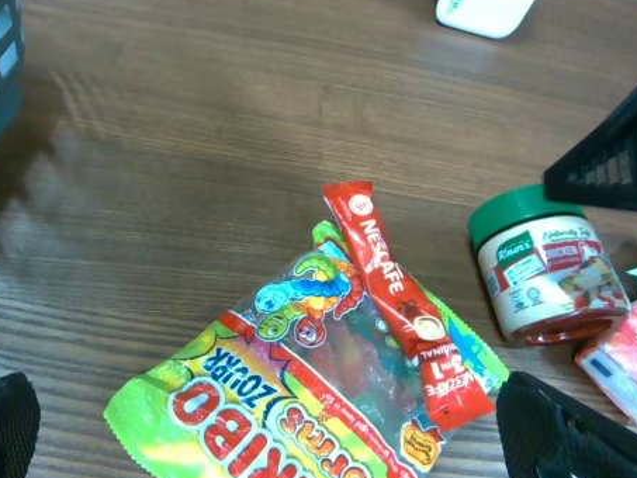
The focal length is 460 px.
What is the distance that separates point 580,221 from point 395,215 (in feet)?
0.367

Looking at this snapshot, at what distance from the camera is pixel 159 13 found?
0.381 m

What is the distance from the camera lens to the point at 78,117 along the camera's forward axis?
0.994 ft

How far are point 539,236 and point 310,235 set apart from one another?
0.137 m

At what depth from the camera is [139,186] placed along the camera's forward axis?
0.949 feet

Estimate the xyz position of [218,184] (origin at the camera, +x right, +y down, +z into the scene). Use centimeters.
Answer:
(-6.9, -3.7, 30.7)

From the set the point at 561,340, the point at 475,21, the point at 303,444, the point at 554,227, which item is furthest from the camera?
the point at 475,21

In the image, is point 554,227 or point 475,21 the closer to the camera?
point 554,227

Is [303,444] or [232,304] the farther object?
[232,304]

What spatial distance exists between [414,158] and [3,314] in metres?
0.301

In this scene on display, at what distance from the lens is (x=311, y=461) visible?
21.0 cm

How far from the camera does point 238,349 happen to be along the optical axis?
0.756ft

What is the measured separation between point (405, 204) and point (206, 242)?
0.151 metres

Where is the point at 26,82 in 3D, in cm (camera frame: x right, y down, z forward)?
(-21.0, -11.3, 30.6)

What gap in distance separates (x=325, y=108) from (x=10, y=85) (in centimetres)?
22.5

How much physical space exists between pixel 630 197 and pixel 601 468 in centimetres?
15.0

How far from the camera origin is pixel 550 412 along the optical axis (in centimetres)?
8.2

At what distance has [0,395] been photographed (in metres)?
0.077

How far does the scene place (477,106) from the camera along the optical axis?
16.85 inches

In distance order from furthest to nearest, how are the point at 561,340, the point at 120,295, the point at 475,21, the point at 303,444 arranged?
the point at 475,21 → the point at 561,340 → the point at 120,295 → the point at 303,444

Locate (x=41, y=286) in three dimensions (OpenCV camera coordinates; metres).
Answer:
(-0.155, 0.026, 0.240)

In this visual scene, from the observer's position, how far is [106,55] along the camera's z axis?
13.39 inches

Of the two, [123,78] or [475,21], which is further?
[475,21]
